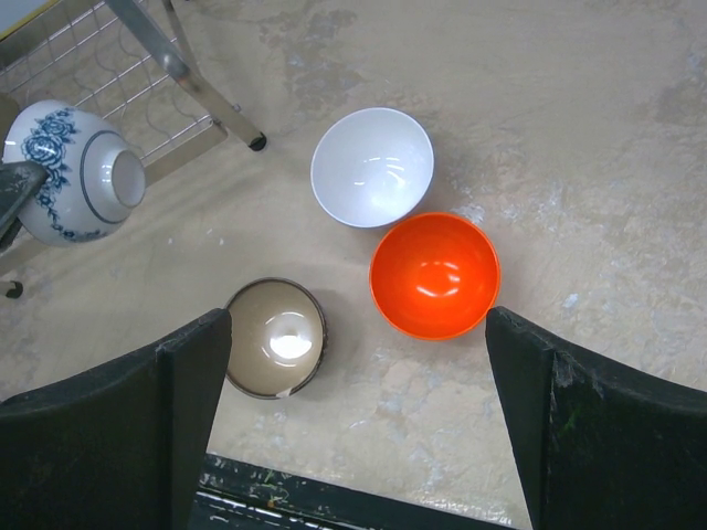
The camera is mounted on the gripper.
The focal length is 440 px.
**fingertips—the beige bowl near (278, 334) distance?**
12.7 inches.

**Gripper needs to go left or right to reach the orange bowl near (435, 269)?**
Right.

**How far must you still advance to be level with the blue-and-white bowl near (92, 190)?**
6.6 inches.

**What's the lateral misalignment of the blue-and-white bowl near (92, 190) relative to the jaws?**
7.9 inches to the left.

**Along the gripper's forward direction, how far do the fingertips have left to the orange bowl near (435, 269)?**
7.0 inches.

